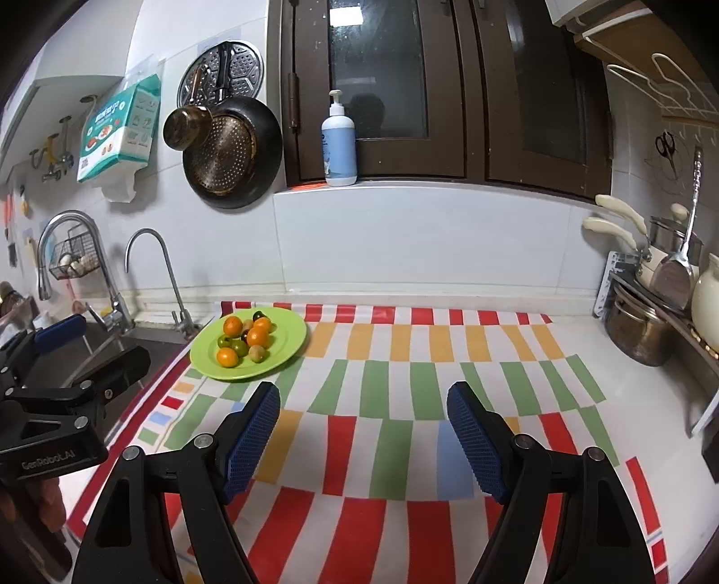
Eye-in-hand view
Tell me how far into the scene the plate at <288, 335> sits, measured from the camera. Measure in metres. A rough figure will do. 0.48
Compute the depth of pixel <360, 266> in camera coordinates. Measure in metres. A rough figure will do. 0.53
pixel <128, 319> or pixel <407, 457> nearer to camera pixel <407, 457>
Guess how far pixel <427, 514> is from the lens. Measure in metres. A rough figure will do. 0.21
